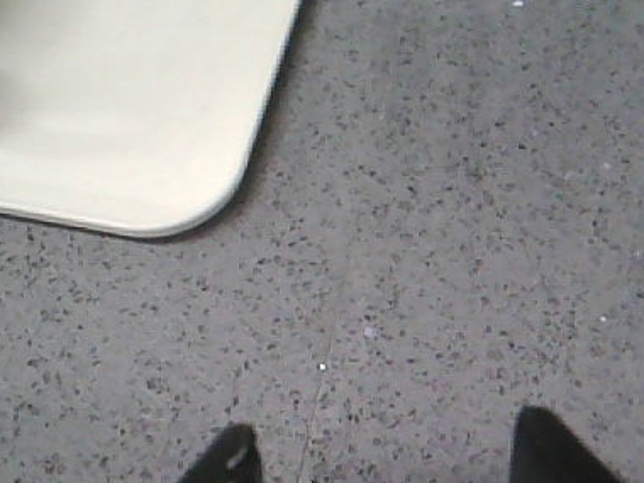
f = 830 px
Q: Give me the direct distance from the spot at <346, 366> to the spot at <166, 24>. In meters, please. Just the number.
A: 0.179
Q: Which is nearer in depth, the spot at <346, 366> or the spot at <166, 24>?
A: spot at <346, 366>
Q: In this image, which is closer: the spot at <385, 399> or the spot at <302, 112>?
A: spot at <385, 399>
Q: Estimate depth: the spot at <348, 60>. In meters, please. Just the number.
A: 0.361
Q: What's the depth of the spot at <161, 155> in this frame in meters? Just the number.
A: 0.336
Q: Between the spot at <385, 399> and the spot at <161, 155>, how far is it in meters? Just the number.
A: 0.134
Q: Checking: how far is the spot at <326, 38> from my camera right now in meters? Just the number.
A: 0.368
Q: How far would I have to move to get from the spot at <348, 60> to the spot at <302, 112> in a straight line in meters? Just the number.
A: 0.034
